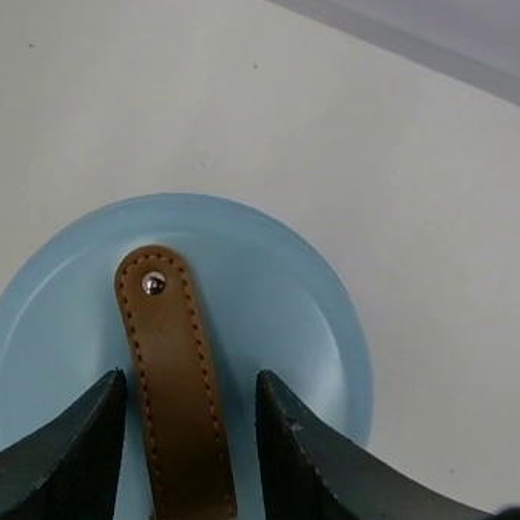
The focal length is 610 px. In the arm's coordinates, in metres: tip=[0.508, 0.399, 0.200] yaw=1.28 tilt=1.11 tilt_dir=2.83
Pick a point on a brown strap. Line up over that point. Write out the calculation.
Brown strap: at (193, 492)
Spot straight below the gripper: (186, 380)
Error right in the picture ≈ 0.002 m
Error up in the picture ≈ -0.027 m
Picture right, in the arm's axes = (cos(yaw), sin(yaw)) = (cos(1.28), sin(1.28)) = (0.287, 0.958)
Picture up, in the arm's axes = (-sin(yaw), cos(yaw)) = (-0.958, 0.287)
Move = error right · picture right + error up · picture up = 0.002 · (0.287, 0.958) + (-0.027) · (-0.958, 0.287) = (0.026, -0.006) m
New position = tip + move = (0.508, 0.399) + (0.026, -0.006) = (0.534, 0.393) m
Length of the move = √(0.026² + (-0.006)²) = 0.027 m
Lined up before the move (within 0.02 m)? 0.027 ≥ 0.02, so no
